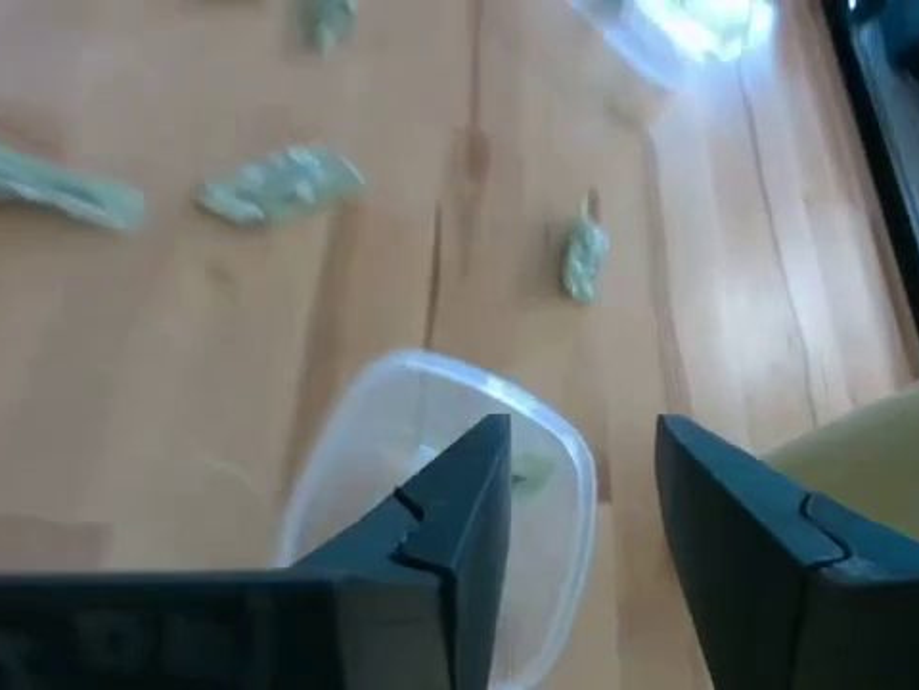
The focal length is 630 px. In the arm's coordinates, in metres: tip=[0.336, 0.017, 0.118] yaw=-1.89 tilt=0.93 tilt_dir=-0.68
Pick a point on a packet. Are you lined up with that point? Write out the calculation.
Packet: at (533, 472)
Where the gripper would land, going straight down: (402, 558)
Gap right in the image ~ 0.029 m
Gap up in the image ~ 0.022 m
Image right, in the arm's axes = (cos(yaw), sin(yaw)) = (cos(-1.89), sin(-1.89)) = (-0.314, -0.949)
Image up, in the arm's axes = (-sin(yaw), cos(yaw)) = (0.949, -0.314)
Move = gap right * image right + gap up * image up = 0.029 * (-0.314, -0.949) + 0.022 * (0.949, -0.314) = (0.012, -0.034) m
Goal = tip + move = (0.336, 0.017) + (0.012, -0.034) = (0.348, -0.017) m
Length of the move = sqrt(0.012**2 + (-0.034)**2) = 0.036 m
Lined up (within 0.02 m)? 0.036 >= 0.02, so no
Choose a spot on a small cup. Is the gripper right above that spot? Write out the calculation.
Small cup: at (374, 445)
Where the gripper would land, going straight down: (402, 558)
Gap right in the image ~ -0.017 m
Gap up in the image ~ 0.035 m
Image right, in the arm's axes = (cos(yaw), sin(yaw)) = (cos(-1.89), sin(-1.89)) = (-0.314, -0.949)
Image up, in the arm's axes = (-sin(yaw), cos(yaw)) = (0.949, -0.314)
Move = gap right * image right + gap up * image up = -0.017 * (-0.314, -0.949) + 0.035 * (0.949, -0.314) = (0.039, 0.005) m
Goal = tip + move = (0.336, 0.017) + (0.039, 0.005) = (0.375, 0.022) m
Length of the move = sqrt(0.039**2 + 0.005**2) = 0.039 m
Lined up (within 0.02 m)? 0.039 >= 0.02, so no
